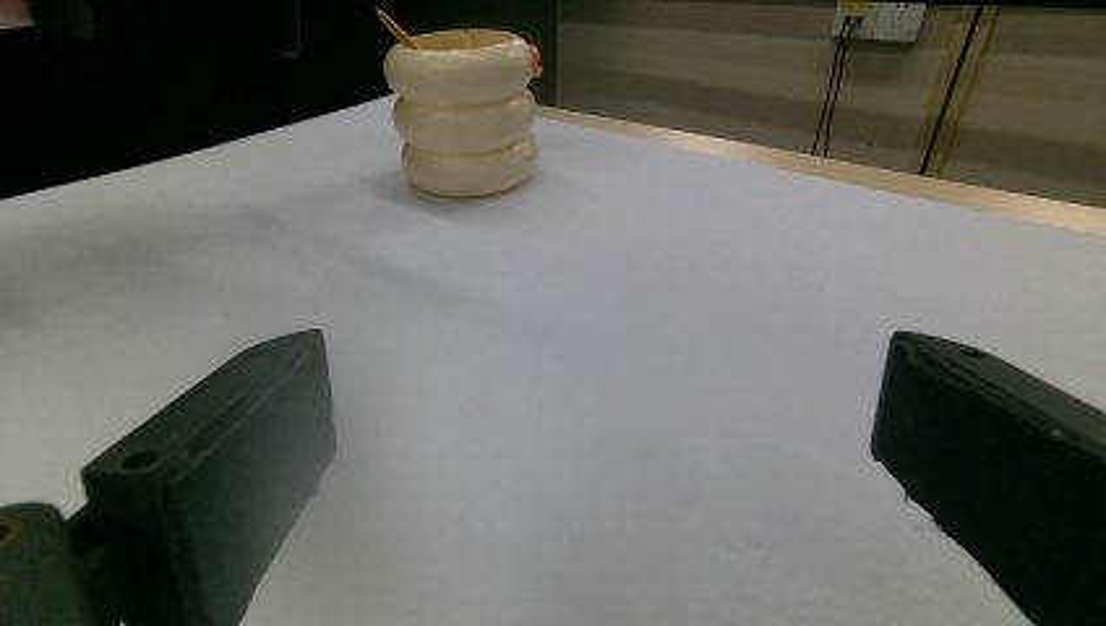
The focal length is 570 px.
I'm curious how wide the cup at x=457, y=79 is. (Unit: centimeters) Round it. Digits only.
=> 10
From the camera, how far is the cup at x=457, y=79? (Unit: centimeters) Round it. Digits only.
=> 35
